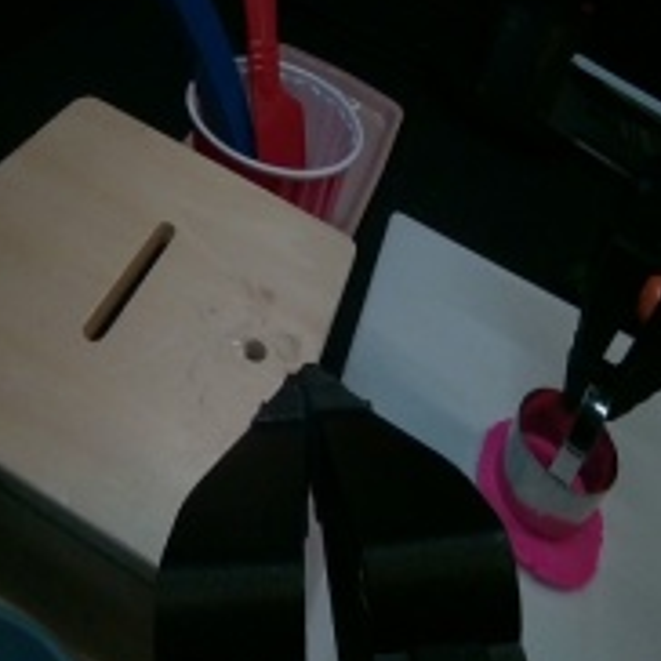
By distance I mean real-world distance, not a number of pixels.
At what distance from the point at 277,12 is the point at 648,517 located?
53.7 centimetres

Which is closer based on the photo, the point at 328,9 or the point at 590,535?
the point at 590,535

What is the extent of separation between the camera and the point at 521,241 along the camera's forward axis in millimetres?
523

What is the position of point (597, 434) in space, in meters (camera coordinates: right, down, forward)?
(0.133, 0.039, 0.293)

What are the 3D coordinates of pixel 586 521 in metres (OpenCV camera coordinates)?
(0.147, 0.082, 0.336)

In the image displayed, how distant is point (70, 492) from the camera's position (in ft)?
0.535

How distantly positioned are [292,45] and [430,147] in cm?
18.1

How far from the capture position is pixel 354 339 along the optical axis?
0.394m

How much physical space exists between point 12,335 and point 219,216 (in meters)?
0.094

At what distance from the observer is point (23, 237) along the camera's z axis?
0.210 metres

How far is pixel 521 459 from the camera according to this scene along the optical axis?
32.2cm

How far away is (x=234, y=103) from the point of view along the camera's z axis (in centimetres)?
31.9

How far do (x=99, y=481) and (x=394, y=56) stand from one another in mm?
589

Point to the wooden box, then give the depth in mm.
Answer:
(81,277), 207 mm

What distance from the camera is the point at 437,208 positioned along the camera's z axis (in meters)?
0.517

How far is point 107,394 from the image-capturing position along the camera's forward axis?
18.4 cm

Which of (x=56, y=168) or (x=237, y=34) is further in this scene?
(x=237, y=34)

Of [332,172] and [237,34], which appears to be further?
[237,34]
